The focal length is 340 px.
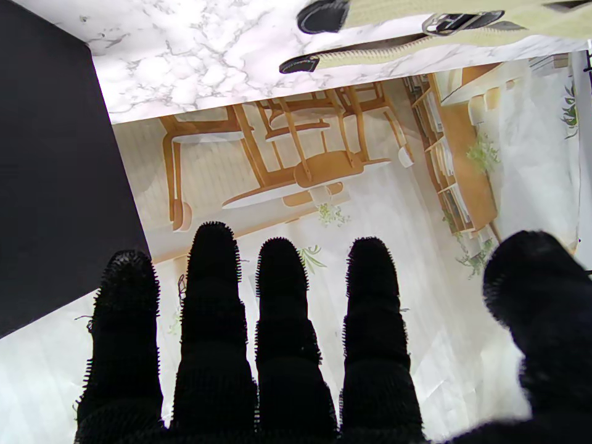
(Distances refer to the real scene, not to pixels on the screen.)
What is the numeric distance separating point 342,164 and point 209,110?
11.37 inches

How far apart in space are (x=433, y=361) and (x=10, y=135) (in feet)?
2.674

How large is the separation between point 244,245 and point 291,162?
18.9 cm

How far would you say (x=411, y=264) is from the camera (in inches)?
29.87

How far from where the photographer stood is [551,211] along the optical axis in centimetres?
111.0

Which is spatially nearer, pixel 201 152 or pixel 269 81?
pixel 269 81

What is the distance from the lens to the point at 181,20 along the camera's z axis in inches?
8.41

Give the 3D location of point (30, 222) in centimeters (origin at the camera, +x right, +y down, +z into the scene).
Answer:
(-11.2, 0.0, 13.8)

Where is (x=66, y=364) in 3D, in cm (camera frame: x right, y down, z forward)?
(-30.4, 18.8, 43.2)

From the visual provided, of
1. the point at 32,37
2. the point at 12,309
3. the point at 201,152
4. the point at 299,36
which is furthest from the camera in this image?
the point at 201,152

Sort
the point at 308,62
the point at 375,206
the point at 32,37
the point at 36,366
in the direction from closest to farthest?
the point at 32,37, the point at 308,62, the point at 36,366, the point at 375,206

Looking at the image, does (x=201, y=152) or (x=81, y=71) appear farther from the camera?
(x=201, y=152)

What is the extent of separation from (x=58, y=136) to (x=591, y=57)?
85.99 inches

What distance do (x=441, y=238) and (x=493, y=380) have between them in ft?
1.280

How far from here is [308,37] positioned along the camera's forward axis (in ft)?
0.960

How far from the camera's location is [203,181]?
0.551 meters

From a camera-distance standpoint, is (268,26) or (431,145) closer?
(268,26)

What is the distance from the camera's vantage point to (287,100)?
2.128 ft

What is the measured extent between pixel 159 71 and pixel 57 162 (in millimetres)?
153

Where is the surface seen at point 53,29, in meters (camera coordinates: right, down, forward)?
(-0.135, -0.107, 0.183)

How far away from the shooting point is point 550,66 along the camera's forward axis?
3.287ft

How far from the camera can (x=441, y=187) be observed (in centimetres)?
87.6

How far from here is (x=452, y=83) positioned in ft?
3.040
